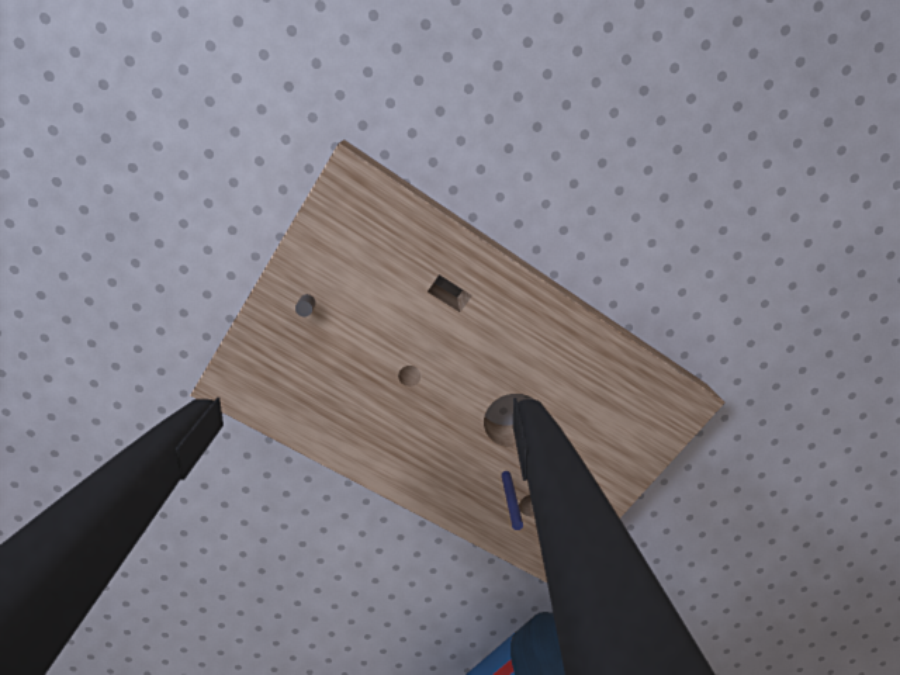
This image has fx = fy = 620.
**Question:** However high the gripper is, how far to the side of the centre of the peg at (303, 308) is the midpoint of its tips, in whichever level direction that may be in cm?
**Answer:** 3cm

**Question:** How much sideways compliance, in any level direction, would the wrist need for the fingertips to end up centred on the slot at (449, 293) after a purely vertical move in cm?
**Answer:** 2cm

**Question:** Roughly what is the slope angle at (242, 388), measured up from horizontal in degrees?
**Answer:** 0°

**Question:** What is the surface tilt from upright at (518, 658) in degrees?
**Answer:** 3°

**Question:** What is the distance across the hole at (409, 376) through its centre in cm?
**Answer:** 1cm

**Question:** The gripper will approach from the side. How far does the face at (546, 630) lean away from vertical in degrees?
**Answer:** 10°

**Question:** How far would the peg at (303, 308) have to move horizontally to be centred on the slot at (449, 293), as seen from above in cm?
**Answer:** 5cm

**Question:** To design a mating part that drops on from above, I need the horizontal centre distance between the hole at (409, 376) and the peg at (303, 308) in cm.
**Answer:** 5cm

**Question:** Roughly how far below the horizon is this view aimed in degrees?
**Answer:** 69°

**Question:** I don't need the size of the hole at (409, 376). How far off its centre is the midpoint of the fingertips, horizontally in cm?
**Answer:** 3cm

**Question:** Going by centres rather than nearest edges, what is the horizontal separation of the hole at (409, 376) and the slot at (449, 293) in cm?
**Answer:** 4cm

